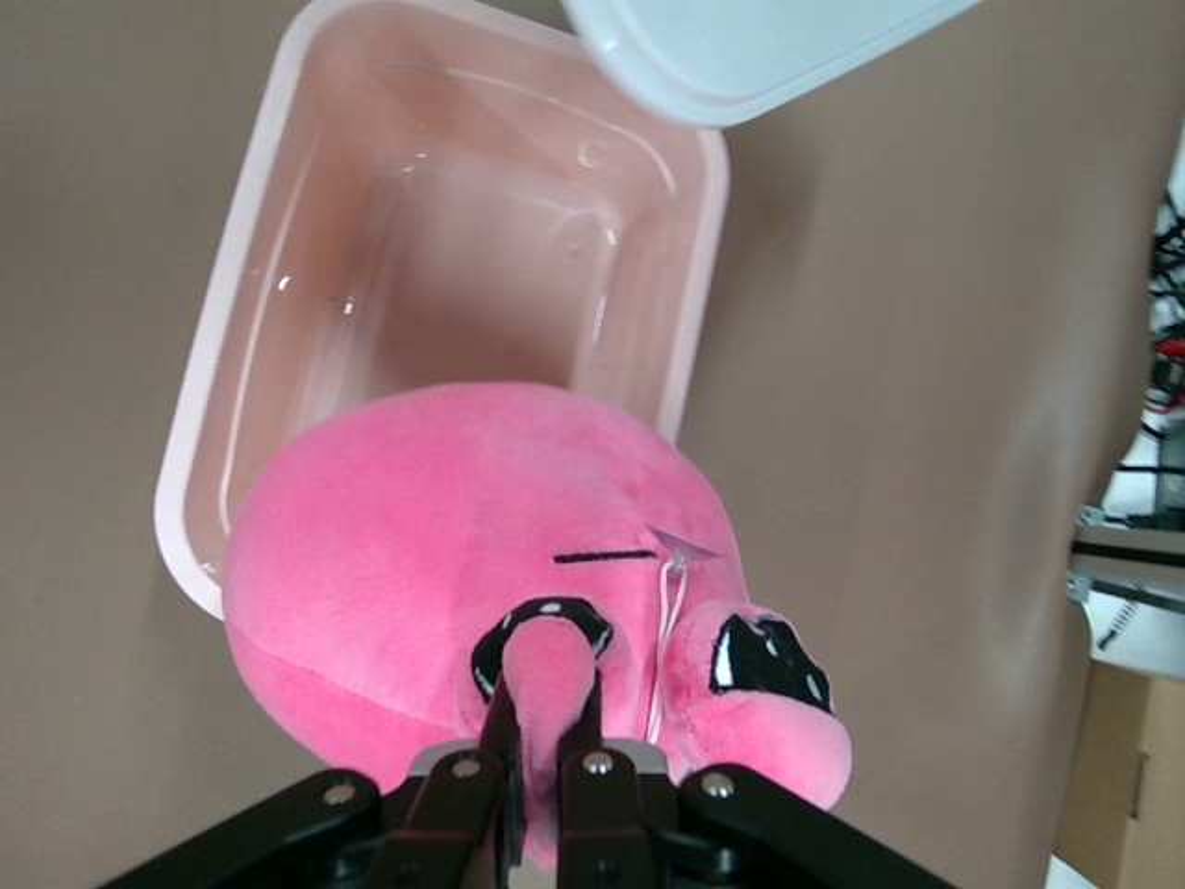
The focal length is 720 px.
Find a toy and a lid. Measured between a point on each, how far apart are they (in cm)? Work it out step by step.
Toy: pixel (454, 536), depth ≈ 18.6 cm
Lid: pixel (706, 63), depth ≈ 26.8 cm
Gap across the image ≈ 18.5 cm
Depth gap = 26.8 - 18.6 = 8.2 cm
Straight-line distance = √(gap across the image² + depth gap²) = √(18.5² + 8.2²) = 20.2 cm
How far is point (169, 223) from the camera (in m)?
0.46
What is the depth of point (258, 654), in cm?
18.1
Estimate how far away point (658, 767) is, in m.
0.12
